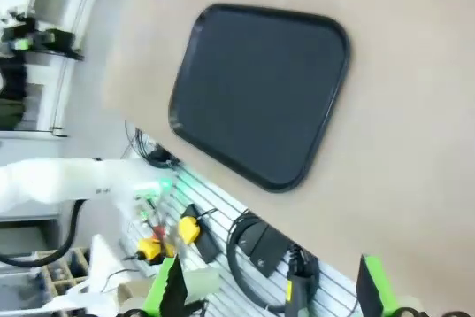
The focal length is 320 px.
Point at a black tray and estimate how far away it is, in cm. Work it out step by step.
Pixel: (263, 72)
Edge pixels: (230, 168), (282, 11)
Apparent span = sqrt((282 - 230)^2 + (168 - 11)^2) = 165 px
True span ≈ 26.2 cm
Depth = focal length * true span / apparent span = 320 * 26.2 / 165 = 50.8 cm
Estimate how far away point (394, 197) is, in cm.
36.5
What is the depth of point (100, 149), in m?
2.813
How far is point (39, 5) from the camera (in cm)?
269.2
